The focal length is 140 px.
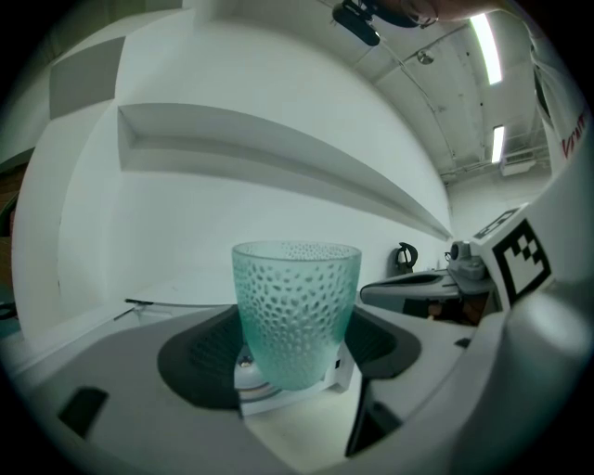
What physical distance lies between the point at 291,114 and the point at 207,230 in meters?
0.48

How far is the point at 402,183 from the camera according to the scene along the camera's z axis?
749 millimetres

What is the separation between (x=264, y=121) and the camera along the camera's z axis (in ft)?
1.16

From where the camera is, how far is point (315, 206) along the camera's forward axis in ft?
1.97

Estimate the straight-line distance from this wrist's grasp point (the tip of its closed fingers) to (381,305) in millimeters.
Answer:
77

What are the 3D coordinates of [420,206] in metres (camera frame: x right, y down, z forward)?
(1.099, -0.273, 0.993)

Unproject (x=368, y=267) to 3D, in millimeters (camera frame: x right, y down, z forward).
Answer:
(412, 177, 745)

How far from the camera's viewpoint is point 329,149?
49.0 centimetres

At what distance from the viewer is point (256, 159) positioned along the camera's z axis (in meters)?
0.49

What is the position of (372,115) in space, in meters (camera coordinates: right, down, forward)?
(0.487, -0.789, 0.670)

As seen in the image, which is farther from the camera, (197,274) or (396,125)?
(396,125)

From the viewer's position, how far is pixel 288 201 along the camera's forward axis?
539mm

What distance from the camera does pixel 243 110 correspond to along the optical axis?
313 millimetres

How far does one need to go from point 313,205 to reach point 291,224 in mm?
141

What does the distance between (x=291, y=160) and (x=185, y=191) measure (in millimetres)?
432

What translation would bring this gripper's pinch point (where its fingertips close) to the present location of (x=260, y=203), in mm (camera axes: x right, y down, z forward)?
(-140, -173, 375)

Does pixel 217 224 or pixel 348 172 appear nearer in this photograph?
pixel 217 224

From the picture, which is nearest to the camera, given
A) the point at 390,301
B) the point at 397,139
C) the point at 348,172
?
the point at 390,301

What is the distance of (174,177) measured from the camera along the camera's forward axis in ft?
1.15

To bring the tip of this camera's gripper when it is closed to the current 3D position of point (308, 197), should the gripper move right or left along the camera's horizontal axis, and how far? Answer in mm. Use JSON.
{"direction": "right", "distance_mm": 40}

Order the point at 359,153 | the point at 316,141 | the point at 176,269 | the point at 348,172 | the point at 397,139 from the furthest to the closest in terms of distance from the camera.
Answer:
1. the point at 397,139
2. the point at 348,172
3. the point at 359,153
4. the point at 316,141
5. the point at 176,269

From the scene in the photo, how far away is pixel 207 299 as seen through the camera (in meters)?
0.37

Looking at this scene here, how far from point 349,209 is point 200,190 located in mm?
672

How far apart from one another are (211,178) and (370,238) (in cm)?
84.3

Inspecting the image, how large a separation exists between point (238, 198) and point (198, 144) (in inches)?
10.40

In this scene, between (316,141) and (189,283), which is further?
(316,141)

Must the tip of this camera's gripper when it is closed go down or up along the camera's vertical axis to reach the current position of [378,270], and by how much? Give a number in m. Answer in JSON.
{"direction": "down", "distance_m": 0.156}
